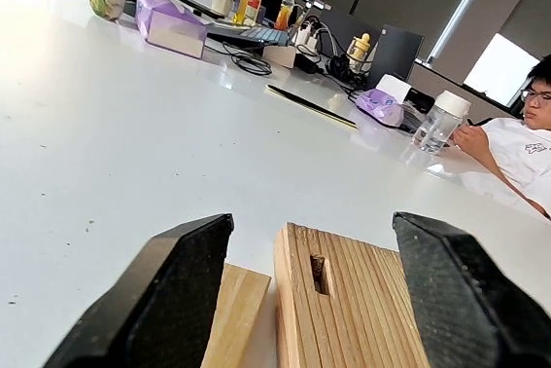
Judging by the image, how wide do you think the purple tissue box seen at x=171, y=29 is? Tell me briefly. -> The breadth of the purple tissue box seen at x=171, y=29 is about 2.8 in.
